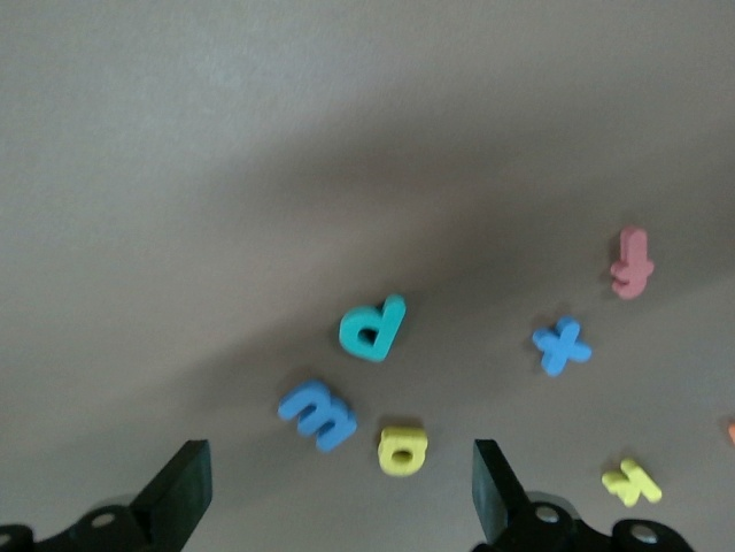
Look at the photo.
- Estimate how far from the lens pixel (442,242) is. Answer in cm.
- approximately 20 centimeters
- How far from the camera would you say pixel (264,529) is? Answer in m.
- approximately 0.25 meters
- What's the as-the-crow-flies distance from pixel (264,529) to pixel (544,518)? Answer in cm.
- approximately 20 centimeters
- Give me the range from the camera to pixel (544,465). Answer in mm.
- approximately 254 millimeters
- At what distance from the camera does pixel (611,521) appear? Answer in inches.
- approximately 11 inches
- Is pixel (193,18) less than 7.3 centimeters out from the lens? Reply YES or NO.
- NO
